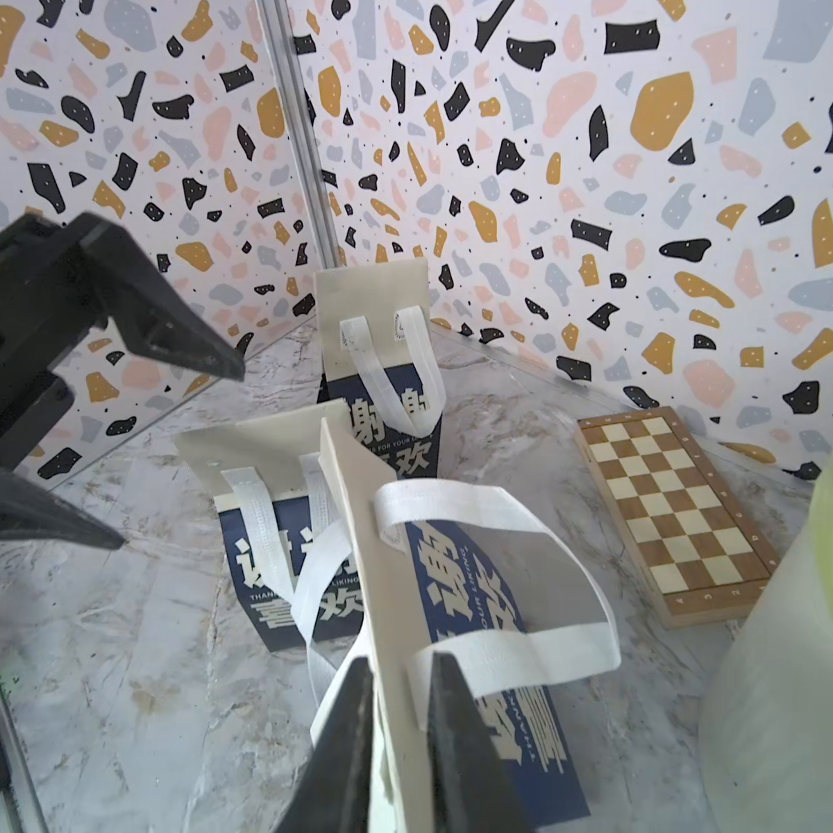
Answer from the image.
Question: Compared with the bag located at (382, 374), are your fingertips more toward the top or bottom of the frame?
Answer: bottom

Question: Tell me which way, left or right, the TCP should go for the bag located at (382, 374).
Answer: left

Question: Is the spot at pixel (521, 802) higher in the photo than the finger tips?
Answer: no

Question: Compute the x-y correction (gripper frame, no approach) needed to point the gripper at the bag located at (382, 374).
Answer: 2.5 centimetres to the left, 9.0 centimetres down

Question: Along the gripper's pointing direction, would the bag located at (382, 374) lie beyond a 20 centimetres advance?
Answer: yes

